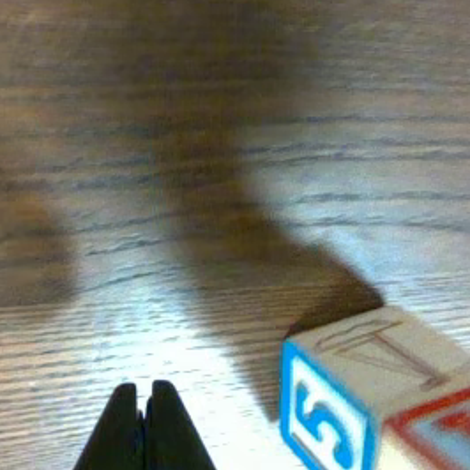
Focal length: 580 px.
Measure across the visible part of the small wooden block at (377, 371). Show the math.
Actual size ≈ 4.1 cm
Opposite edges: (300, 458), (422, 323)
Apparent size = √((422 − 300)² + (458 − 323)²) = 182 px
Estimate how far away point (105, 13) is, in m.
0.091
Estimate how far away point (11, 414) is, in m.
0.111
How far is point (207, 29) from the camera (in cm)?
9.8
